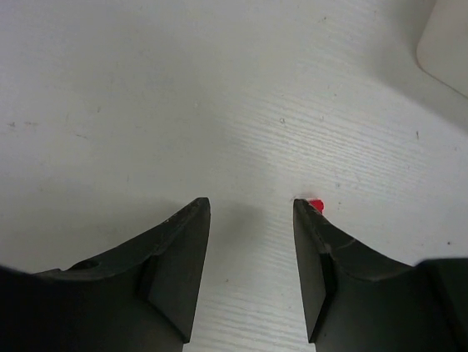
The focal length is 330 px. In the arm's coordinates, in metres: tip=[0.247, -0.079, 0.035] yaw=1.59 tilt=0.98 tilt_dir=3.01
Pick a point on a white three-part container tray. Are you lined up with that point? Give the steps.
White three-part container tray: at (463, 50)
Going straight down, the gripper lands at: (245, 203)
Gap right in the picture ≈ 0.112 m
Gap up in the picture ≈ 0.081 m
Picture right, in the arm's axes = (cos(yaw), sin(yaw)) = (cos(1.59), sin(1.59)) = (-0.019, 1.000)
Picture up, in the arm's axes = (-sin(yaw), cos(yaw)) = (-1.000, -0.019)
Move = gap right × picture right + gap up × picture up = 0.112 × (-0.019, 1.000) + 0.081 × (-1.000, -0.019) = (-0.083, 0.110) m
Target = tip + move = (0.247, -0.079) + (-0.083, 0.110) = (0.164, 0.031) m
Length of the move = √((-0.083)² + 0.110²) = 0.138 m
Lined up (within 0.02 m)? 0.138 ≥ 0.02, so no
